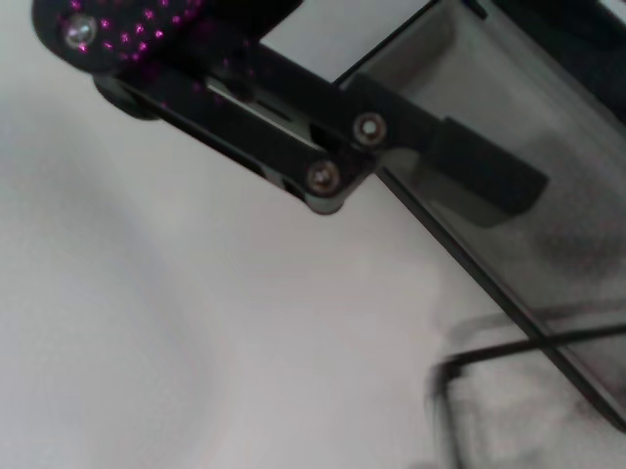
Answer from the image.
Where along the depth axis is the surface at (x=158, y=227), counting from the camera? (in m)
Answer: It's roughly 0.25 m from the lens.
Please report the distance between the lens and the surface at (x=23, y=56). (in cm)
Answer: 28 cm or so.
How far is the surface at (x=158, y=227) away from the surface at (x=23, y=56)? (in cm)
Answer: Around 11 cm, point to point.
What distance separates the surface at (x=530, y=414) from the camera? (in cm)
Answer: 22 cm from the camera.
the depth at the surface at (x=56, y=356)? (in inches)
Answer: I'd say 10 in.
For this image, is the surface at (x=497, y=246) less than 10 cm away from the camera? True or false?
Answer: false
